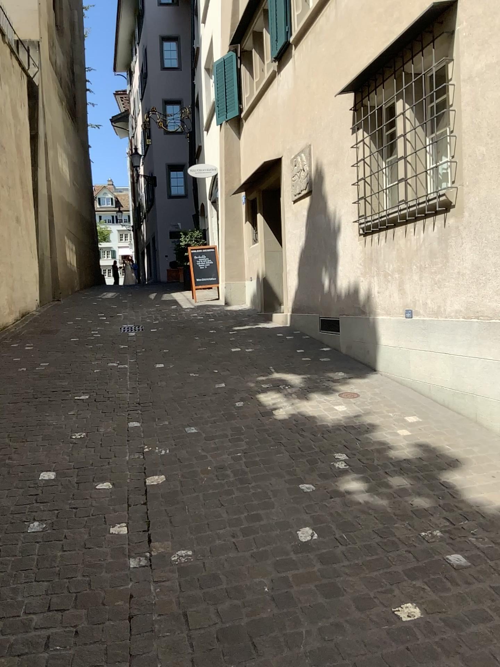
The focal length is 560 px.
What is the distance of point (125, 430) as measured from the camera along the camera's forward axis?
4.16 meters

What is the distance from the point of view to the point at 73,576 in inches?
95.7

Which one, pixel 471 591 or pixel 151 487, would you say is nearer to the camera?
pixel 471 591

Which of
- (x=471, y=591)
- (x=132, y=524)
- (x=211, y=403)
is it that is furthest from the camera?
(x=211, y=403)

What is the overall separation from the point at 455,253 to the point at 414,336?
907 millimetres

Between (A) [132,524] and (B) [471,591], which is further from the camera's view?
(A) [132,524]

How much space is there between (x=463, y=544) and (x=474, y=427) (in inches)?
58.8

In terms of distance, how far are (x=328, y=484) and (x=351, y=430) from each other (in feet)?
2.83

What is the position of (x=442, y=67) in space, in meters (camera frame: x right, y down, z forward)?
(1.53, -2.11, 4.45)

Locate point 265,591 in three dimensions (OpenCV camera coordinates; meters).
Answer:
(0.06, 1.07, 2.30)

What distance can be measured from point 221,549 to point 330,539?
0.52 metres

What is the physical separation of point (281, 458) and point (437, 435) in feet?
3.63

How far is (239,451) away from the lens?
3748mm

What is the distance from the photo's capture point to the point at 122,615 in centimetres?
220

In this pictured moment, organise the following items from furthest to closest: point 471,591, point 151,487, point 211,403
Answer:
point 211,403 → point 151,487 → point 471,591

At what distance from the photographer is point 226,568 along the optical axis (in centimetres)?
247

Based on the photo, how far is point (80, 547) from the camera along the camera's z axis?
2.65m

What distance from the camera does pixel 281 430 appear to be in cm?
409

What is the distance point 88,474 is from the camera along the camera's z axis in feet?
11.2

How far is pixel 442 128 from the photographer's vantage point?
14.6 ft

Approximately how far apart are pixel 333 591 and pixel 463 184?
3.03 meters

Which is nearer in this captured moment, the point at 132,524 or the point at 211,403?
the point at 132,524

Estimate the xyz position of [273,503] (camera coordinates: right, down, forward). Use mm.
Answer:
(122, 933, 3029)
